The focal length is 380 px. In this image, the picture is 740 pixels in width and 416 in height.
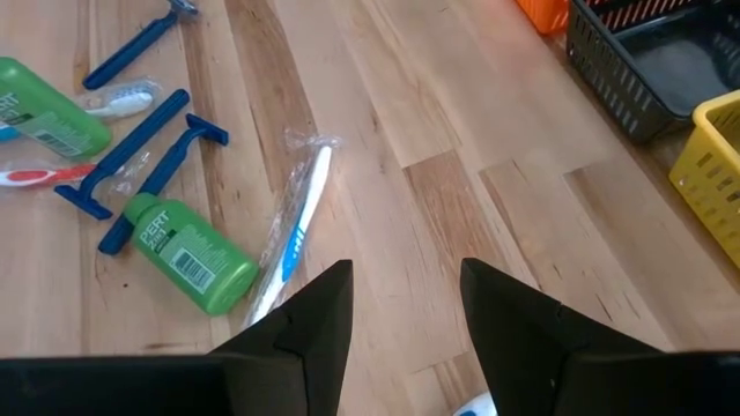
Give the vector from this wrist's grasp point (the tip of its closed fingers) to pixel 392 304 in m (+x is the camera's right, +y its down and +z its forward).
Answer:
(-0.002, 0.037, 0.106)

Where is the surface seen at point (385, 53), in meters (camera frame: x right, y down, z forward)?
(0.006, -0.121, 0.292)

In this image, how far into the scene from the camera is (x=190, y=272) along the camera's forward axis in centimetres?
21.3

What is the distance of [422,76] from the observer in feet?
0.914

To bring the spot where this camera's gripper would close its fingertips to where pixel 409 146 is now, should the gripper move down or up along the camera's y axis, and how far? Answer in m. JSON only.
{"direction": "up", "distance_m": 0.060}

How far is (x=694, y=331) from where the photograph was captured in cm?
18.9

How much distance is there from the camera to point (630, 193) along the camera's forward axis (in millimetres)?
221

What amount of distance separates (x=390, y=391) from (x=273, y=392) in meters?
0.171

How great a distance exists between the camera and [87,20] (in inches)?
14.33

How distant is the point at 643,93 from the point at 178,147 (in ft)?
0.955

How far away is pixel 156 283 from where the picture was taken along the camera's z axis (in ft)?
0.787

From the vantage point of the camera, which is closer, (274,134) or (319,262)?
(319,262)

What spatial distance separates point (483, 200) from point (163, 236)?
197 millimetres

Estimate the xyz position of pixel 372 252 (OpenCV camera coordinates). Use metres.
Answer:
(-0.003, 0.027, 0.229)

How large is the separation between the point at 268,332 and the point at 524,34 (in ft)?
0.972

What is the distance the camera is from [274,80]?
0.975 feet

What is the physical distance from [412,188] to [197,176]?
15.6 cm

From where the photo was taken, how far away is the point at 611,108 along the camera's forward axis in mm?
236

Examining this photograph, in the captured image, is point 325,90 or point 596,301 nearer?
point 596,301

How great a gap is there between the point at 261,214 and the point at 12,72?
0.171 metres

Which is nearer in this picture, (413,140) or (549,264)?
(549,264)

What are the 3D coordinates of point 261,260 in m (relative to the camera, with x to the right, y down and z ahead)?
(-0.073, 0.033, 0.235)

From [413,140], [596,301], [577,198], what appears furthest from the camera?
[413,140]

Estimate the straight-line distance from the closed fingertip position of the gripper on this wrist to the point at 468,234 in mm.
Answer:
125

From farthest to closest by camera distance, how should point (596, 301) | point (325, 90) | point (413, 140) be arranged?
point (325, 90)
point (413, 140)
point (596, 301)

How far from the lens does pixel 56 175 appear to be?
280 mm

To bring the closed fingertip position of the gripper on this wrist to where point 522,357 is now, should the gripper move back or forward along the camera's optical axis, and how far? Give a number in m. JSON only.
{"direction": "back", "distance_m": 0.038}
